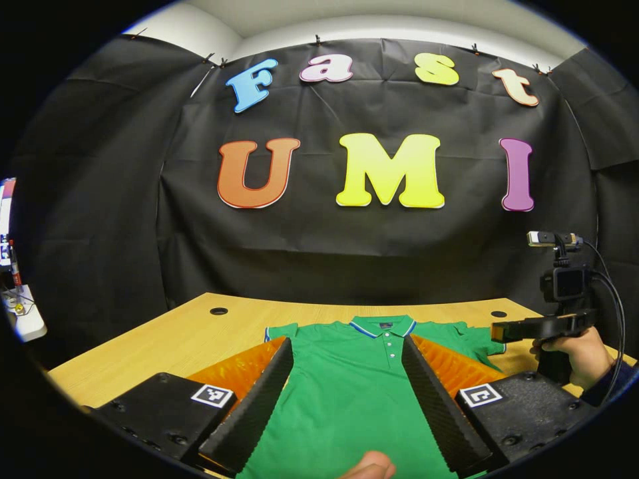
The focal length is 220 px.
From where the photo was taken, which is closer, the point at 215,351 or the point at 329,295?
the point at 215,351

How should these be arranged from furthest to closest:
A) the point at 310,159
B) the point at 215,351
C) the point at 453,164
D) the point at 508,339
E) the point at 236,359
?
the point at 310,159 > the point at 453,164 > the point at 215,351 > the point at 508,339 > the point at 236,359

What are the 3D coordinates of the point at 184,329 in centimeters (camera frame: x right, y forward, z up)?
(-36.9, 43.1, -25.9)

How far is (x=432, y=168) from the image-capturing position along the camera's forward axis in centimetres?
55.8

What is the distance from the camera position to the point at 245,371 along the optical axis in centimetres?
9.4

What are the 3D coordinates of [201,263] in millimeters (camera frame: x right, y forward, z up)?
(-459, 728, -98)

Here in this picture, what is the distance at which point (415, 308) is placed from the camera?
56.0 centimetres

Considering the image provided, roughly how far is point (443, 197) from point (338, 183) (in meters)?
0.33

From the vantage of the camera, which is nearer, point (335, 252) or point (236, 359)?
point (236, 359)

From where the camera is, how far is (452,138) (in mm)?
516

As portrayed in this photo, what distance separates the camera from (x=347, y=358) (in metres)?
0.36

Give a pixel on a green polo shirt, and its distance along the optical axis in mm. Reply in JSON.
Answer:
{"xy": [345, 386], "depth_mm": 280}

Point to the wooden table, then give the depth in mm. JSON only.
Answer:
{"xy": [196, 336], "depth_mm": 412}

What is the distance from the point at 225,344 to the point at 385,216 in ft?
1.94

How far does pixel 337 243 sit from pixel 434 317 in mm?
380

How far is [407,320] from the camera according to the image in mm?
474

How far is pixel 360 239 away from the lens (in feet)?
2.09

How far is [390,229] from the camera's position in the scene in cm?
61.3

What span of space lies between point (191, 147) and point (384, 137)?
30.01 inches
